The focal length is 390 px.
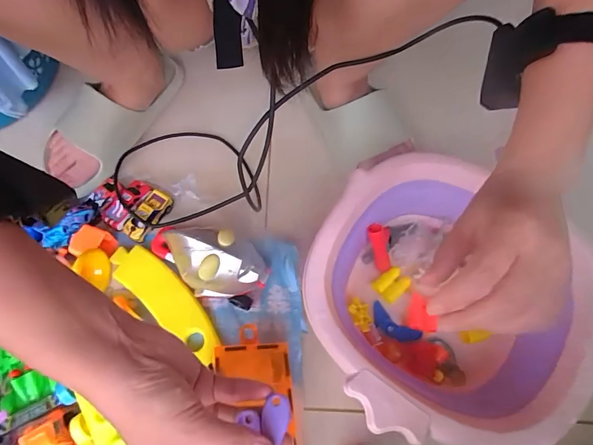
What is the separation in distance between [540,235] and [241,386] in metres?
0.223

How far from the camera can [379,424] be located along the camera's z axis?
328mm

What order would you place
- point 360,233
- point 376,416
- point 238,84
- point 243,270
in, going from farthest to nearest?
point 238,84
point 360,233
point 243,270
point 376,416

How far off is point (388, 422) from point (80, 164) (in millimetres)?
465

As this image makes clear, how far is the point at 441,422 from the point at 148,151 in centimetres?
45.3

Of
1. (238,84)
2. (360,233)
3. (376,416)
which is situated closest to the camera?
(376,416)

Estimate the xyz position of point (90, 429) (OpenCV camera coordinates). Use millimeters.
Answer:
(-188, 188, 345)

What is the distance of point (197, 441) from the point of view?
0.751 feet

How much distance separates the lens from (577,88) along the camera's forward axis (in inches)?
11.00

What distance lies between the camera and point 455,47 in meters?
0.647

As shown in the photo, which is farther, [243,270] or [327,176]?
[327,176]

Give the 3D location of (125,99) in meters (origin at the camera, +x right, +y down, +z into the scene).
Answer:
(-0.219, -0.157, 0.473)

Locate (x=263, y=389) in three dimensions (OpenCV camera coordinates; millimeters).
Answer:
(-24, 119, 277)

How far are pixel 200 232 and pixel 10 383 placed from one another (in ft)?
0.821

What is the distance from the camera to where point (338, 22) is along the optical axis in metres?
0.285

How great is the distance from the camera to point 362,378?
0.342 m

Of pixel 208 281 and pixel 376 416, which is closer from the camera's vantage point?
pixel 376 416

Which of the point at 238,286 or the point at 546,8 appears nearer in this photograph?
the point at 546,8

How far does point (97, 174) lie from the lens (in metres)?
0.484

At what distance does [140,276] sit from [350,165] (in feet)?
0.980

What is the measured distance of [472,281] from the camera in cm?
24.0

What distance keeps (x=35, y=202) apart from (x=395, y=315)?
0.373 meters

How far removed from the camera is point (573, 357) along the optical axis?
1.186 feet
